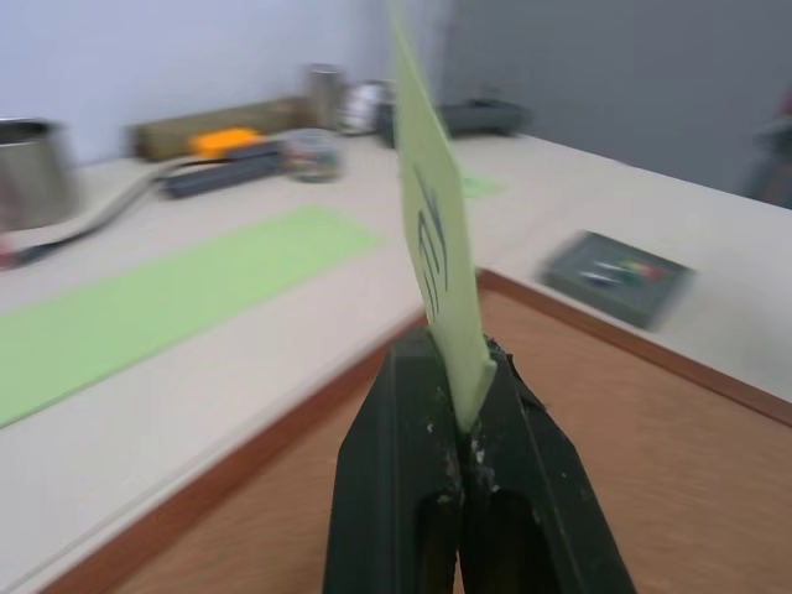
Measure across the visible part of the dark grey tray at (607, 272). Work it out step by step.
Actual size ≈ 8.9 cm
Opposite edges: (560, 251), (670, 301)
Size in the image = √((670 - 560)² + (301 - 251)²) = 121 px
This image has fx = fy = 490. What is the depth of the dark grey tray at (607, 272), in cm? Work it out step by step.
Depth = focal length × actual size / size in the image = 490 × 8.9 / 121 = 36.0 cm
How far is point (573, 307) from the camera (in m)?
0.321
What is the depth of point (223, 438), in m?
0.232
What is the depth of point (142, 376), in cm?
26.6
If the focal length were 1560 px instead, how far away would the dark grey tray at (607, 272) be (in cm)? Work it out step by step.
Depth = focal length × actual size / size in the image = 1560 × 8.9 / 121 = 114.7 cm
